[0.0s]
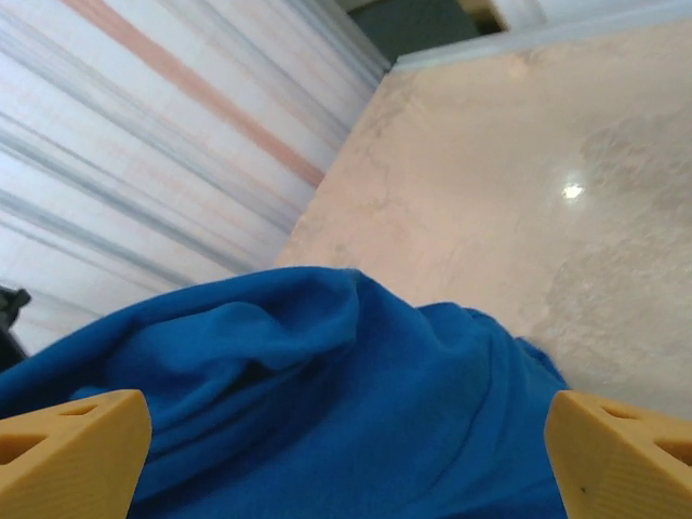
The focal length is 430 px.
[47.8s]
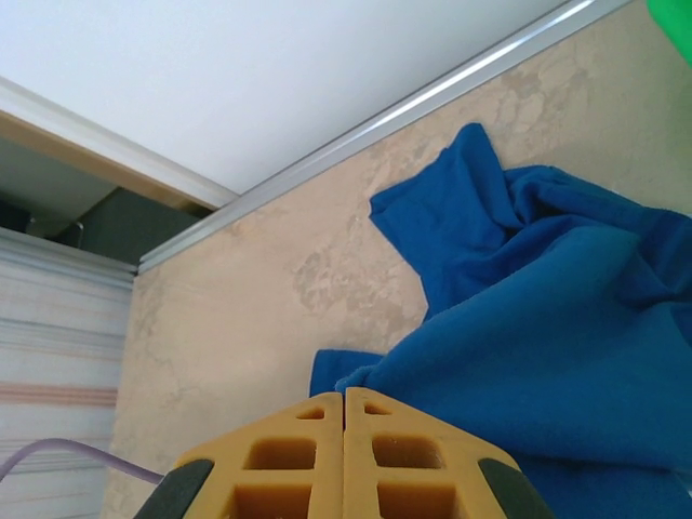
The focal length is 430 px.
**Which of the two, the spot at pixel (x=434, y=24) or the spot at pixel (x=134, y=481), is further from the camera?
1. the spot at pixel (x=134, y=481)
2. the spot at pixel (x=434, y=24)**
1

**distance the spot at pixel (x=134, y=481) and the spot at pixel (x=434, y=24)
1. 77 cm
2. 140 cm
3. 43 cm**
1

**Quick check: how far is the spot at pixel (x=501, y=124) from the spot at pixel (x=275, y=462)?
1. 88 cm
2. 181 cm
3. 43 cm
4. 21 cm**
3

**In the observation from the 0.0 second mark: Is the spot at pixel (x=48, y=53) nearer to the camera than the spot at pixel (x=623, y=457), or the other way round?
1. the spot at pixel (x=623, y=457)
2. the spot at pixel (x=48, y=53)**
1

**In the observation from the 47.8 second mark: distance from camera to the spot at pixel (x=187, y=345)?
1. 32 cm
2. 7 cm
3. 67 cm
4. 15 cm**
3

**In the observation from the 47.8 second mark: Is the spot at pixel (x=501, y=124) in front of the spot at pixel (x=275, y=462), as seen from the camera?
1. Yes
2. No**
2

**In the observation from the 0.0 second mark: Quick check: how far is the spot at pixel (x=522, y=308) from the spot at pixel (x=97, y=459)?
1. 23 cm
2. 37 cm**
2

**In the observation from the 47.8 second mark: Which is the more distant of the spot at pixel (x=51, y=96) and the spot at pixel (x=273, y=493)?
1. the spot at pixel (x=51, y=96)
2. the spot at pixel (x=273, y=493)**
1

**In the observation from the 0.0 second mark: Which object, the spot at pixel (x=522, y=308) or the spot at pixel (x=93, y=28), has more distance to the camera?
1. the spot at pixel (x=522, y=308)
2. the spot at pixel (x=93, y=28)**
2

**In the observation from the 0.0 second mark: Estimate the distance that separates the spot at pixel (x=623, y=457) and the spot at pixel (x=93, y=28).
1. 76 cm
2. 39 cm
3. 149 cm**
1

